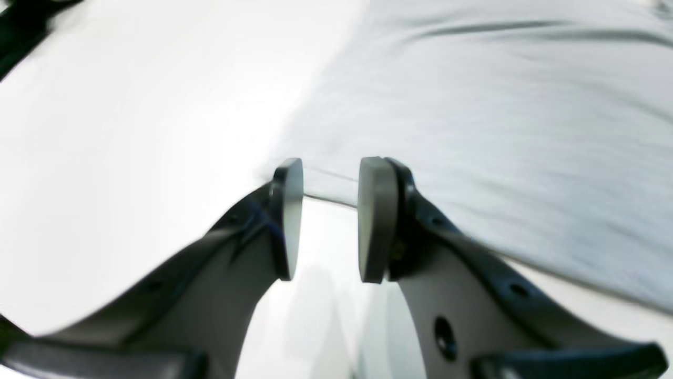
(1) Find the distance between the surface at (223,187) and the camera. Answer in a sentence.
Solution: The surface at (223,187) appears at a camera distance of 16.8 cm.
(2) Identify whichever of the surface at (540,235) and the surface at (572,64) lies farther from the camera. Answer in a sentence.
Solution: Between the surface at (540,235) and the surface at (572,64), the one lying at greater depth is the surface at (572,64).
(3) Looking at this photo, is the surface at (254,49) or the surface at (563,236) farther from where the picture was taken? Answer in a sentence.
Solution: Between the surface at (254,49) and the surface at (563,236), the greater distance from the camera belongs to the surface at (254,49).
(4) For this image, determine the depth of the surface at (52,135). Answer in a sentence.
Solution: Measured from the camera, the surface at (52,135) is 19.7 cm away.
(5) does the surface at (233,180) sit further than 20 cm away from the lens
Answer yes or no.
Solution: No.
